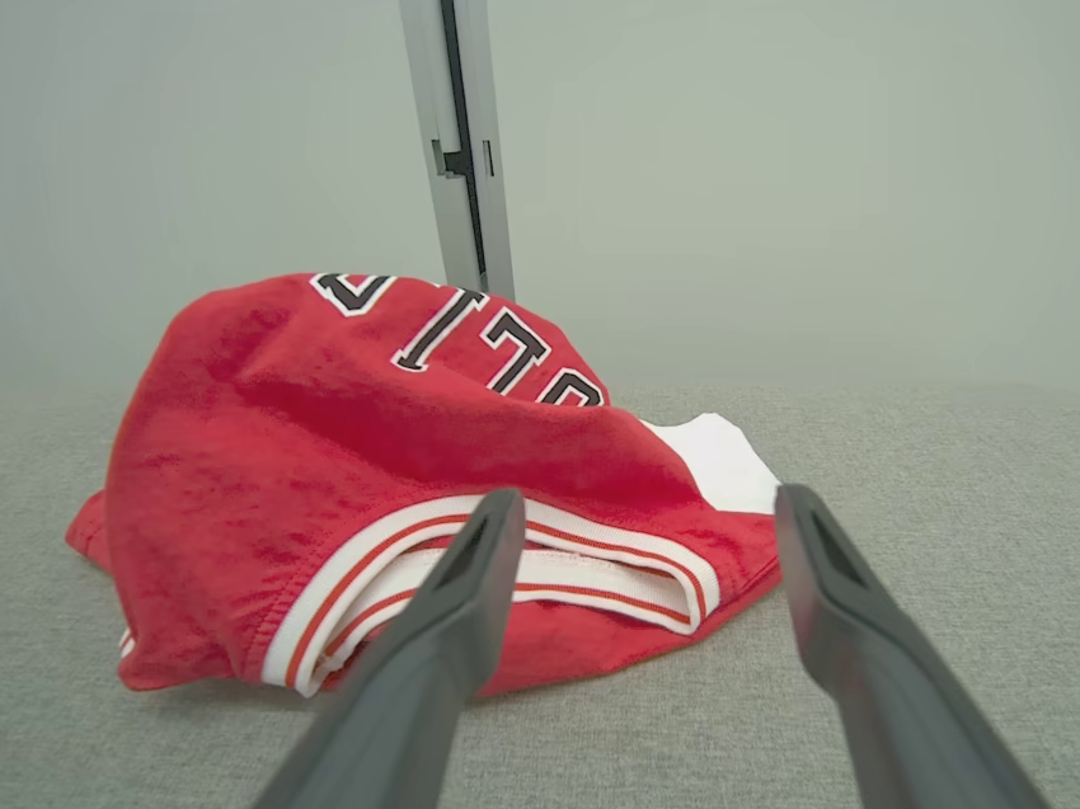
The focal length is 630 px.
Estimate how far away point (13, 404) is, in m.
0.448
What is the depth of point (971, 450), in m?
0.379
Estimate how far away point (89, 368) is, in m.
0.815
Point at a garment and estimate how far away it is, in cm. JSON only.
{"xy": [352, 398], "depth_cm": 21.5}
